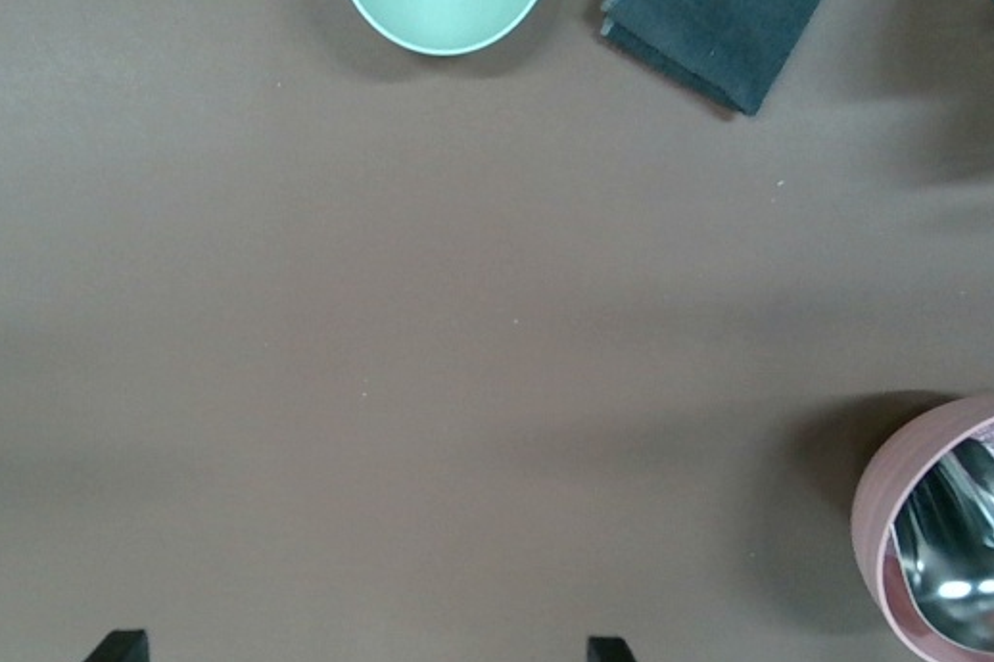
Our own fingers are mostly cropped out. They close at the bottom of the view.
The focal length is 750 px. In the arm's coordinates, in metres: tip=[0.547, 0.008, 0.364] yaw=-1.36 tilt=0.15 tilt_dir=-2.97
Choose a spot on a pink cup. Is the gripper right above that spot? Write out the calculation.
Pink cup: pixel (914, 448)
Going straight down, the gripper lands at: (404, 332)
Gap right in the picture ≈ 0.323 m
Gap up in the picture ≈ -0.065 m
Picture right, in the arm's axes = (cos(yaw), sin(yaw)) = (cos(-1.36), sin(-1.36)) = (0.209, -0.978)
Picture up, in the arm's axes = (-sin(yaw), cos(yaw)) = (0.978, 0.209)
Move = gap right × picture right + gap up × picture up = 0.323 × (0.209, -0.978) + (-0.065) × (0.978, 0.209) = (0.004, -0.329) m
Target = tip + move = (0.547, 0.008) + (0.004, -0.329) = (0.551, -0.321) m
Length of the move = √(0.004² + (-0.329)²) = 0.329 m
Lined up (within 0.02 m)? 0.329 ≥ 0.02, so no
